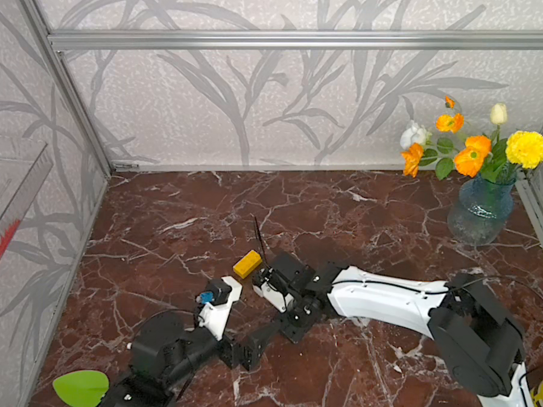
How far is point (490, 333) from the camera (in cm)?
54.5
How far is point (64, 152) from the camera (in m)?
1.074
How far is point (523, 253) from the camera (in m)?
1.066
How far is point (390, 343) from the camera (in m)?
0.916
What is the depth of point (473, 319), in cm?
57.7
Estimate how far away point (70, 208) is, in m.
1.097
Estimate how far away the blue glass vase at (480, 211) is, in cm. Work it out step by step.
Actual size ≈ 12.8 cm
Endpoints: (451, 207), (510, 215)
Size in pixels = √((510 − 451)² + (215 − 207)²) = 60 px
Focal length ≈ 440 px
Distance from the camera = focal length × actual size ÷ size in pixels = 440 × 12.8 ÷ 60 = 93.9 cm
